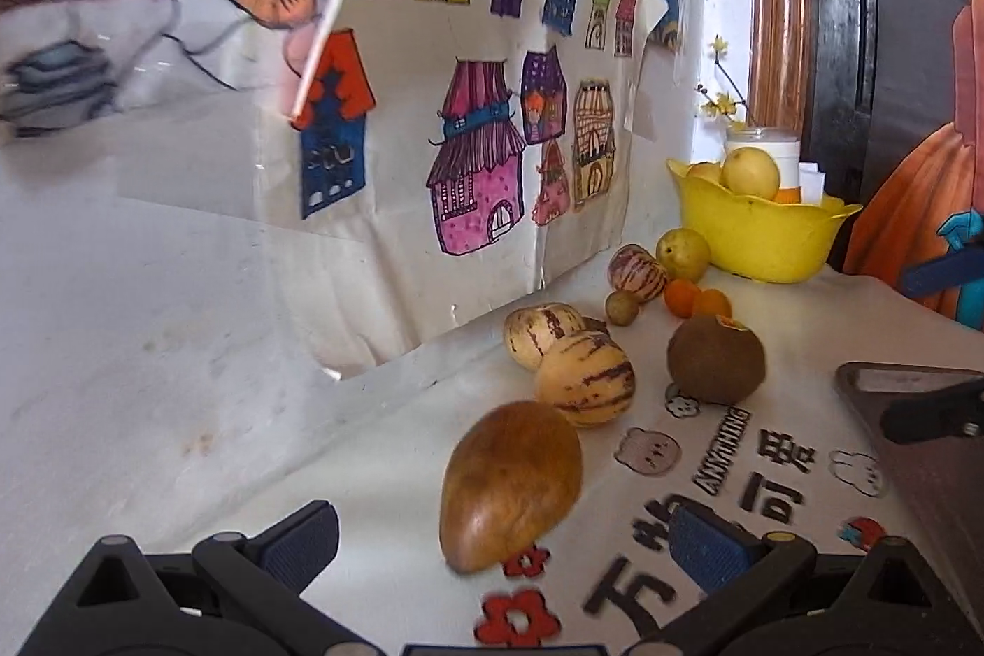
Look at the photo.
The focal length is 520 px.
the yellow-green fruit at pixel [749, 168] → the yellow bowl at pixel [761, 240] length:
7.6 cm.
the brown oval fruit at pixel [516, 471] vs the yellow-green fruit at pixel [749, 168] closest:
The brown oval fruit.
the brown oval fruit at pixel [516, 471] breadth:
6.7 cm.
